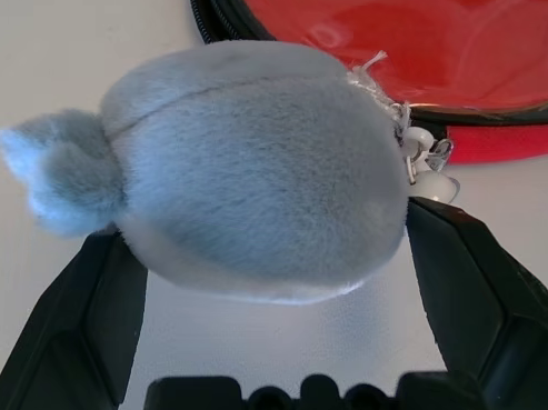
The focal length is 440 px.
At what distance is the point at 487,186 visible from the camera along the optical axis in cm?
17.2

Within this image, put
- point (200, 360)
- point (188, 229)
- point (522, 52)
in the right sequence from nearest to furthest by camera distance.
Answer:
point (188, 229) < point (200, 360) < point (522, 52)

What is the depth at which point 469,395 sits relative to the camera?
0.203 feet

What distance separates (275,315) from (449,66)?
12.1 cm

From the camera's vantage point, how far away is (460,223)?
0.099 m

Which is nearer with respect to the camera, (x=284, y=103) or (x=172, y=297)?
(x=284, y=103)

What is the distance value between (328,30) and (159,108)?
10.8cm

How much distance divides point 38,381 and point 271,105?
0.227 ft

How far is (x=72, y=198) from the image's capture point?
9.3 cm

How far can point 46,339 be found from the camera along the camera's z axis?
7.1 centimetres

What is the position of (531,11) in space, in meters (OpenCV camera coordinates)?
(0.112, -0.084, 0.196)

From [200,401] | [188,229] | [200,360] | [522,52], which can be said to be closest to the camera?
[200,401]

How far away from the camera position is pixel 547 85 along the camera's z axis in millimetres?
181

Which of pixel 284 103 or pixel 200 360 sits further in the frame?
pixel 200 360

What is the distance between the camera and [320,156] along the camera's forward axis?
0.318ft

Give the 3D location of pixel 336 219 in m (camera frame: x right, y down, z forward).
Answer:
(0.014, 0.003, 0.097)

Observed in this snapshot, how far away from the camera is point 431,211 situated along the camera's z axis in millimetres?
110

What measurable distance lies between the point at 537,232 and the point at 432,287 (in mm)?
87

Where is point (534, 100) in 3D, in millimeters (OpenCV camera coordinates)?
(102, -41, 177)

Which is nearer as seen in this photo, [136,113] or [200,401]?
[200,401]

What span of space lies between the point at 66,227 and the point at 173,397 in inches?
2.05

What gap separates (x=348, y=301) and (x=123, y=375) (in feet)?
0.265

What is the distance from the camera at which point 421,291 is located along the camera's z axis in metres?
0.112
